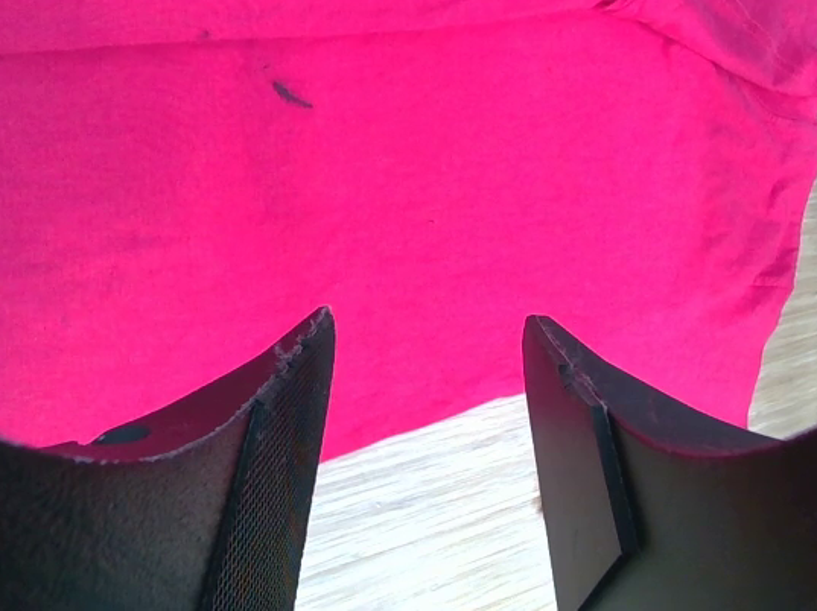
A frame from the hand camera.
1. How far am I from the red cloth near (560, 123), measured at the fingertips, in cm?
20 cm
